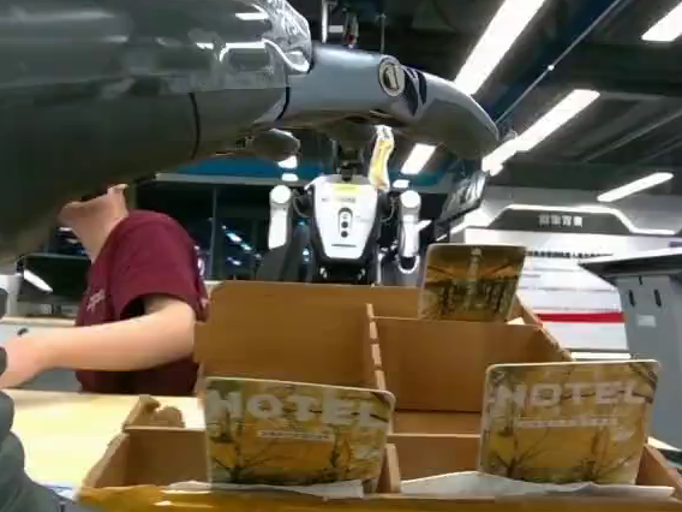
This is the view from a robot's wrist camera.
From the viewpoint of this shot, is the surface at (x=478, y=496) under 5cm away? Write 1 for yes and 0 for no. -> 0
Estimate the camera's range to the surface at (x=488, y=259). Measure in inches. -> 8.4in
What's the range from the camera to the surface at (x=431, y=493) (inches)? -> 4.9in
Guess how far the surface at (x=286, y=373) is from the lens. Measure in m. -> 0.298m
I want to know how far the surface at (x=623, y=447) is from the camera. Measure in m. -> 0.124m
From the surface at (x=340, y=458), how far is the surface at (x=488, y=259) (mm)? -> 120mm
